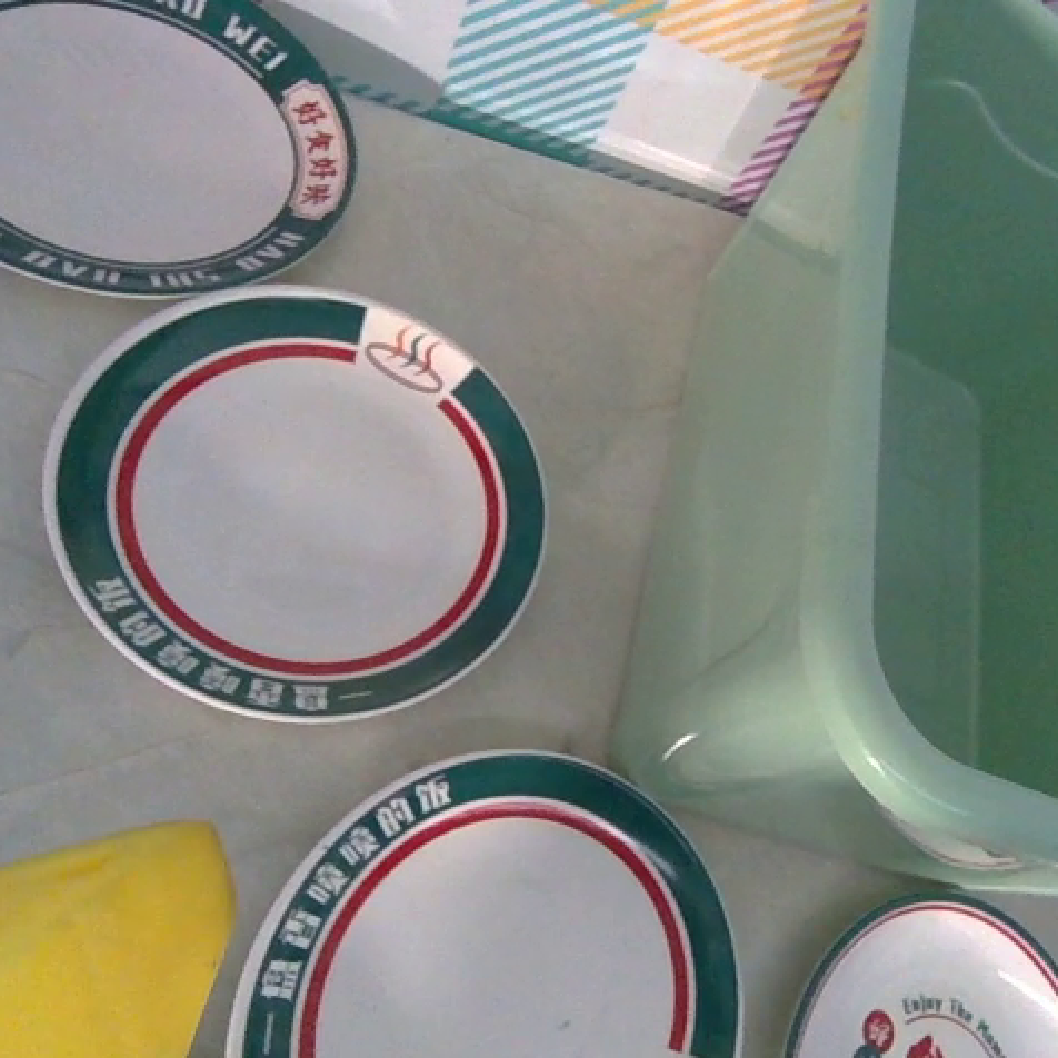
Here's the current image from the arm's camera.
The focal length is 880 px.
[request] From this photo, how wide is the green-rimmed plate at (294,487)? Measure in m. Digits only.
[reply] 0.179
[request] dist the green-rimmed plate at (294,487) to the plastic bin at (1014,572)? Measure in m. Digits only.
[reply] 0.372
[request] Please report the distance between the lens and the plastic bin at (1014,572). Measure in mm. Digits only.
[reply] 484
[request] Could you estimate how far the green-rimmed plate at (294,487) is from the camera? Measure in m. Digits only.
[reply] 0.347
